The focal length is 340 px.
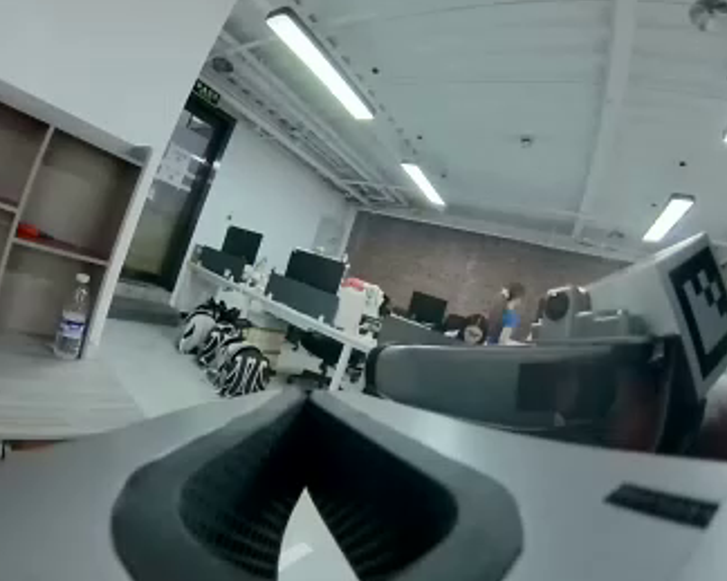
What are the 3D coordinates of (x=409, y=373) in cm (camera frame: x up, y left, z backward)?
(-3.7, -2.1, -15.4)

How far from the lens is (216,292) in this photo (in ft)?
13.499

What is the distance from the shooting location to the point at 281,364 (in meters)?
3.574

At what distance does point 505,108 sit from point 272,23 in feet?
6.664

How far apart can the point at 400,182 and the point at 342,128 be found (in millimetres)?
1361

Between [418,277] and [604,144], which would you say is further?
[418,277]

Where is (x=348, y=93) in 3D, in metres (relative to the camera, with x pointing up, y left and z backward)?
(1.429, 0.072, -2.201)

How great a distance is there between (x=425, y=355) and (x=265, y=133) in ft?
15.162

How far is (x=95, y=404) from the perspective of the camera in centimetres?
59.5

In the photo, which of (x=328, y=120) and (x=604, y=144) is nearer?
(x=604, y=144)

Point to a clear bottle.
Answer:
[75, 317]

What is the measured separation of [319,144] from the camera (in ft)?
13.488

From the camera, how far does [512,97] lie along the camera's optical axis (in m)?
2.391

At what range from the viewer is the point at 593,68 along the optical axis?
178.3cm

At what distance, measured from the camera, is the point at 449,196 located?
191.29 inches

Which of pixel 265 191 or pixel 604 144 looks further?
pixel 265 191

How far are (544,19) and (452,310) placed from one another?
13.138 feet

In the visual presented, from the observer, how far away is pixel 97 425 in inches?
21.34
